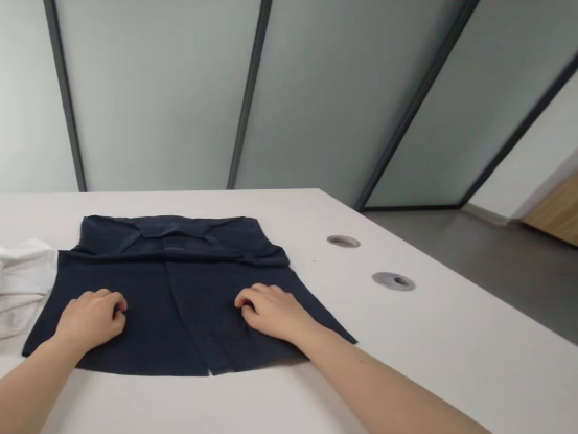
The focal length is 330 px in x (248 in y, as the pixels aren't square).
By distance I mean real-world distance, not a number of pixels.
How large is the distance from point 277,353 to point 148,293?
22.6cm

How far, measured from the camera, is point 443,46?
2.251m

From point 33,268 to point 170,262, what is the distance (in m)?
0.254

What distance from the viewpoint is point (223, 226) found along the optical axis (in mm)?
794

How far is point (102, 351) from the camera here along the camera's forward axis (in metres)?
0.347

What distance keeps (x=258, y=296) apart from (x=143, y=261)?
0.241 metres

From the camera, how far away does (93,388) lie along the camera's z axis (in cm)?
29.8

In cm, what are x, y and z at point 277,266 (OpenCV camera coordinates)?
(-1.9, 12.4, 66.0)

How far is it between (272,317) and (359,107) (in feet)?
6.759

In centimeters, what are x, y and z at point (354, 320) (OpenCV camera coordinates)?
(9.8, 21.5, 55.9)

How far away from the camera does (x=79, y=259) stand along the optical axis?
51.7 centimetres

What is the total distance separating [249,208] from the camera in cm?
93.8

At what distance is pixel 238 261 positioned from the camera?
63.7 cm

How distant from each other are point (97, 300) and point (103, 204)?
528 millimetres

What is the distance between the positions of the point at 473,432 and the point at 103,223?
719 millimetres

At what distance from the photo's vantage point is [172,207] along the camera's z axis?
86.8cm

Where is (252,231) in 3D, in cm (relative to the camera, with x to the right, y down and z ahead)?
(-8.1, 4.4, 79.5)

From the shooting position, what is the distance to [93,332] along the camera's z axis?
33.1 cm
